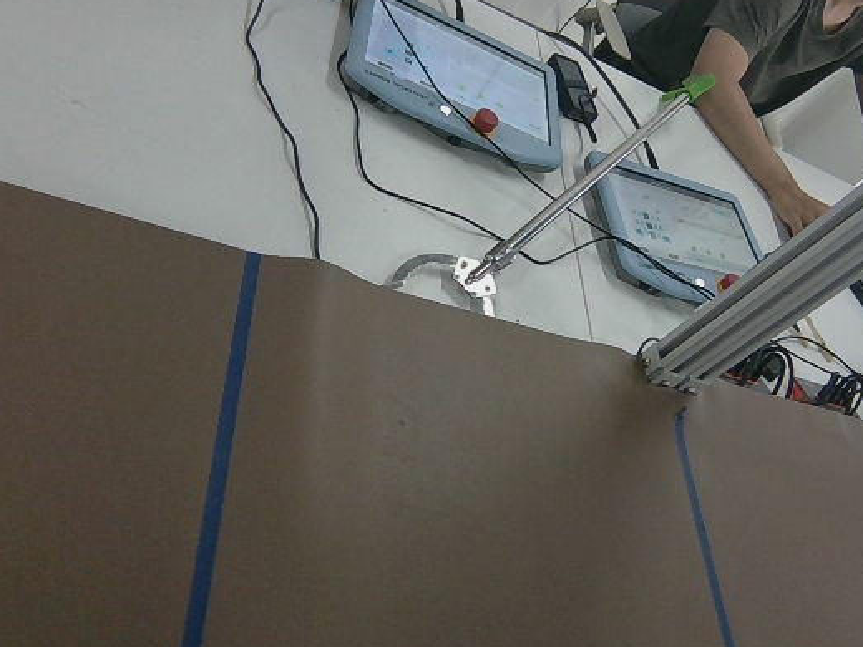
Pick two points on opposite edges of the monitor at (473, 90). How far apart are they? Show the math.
Actual size ≈ 29.5 cm
Opposite edges: (350, 30), (559, 133)
Apparent size = √((559 - 350)² + (133 - 30)²) = 233 px
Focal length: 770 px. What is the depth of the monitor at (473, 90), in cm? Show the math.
Distance from the camera = focal length · actual size / apparent size = 770 · 29.5 / 233 = 97.5 cm
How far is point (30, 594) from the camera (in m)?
0.375
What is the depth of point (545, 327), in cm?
84.8
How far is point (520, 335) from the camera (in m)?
0.664
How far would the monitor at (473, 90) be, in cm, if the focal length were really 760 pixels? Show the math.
Distance from the camera = focal length · actual size / apparent size = 760 · 29.5 / 233 = 96.2 cm
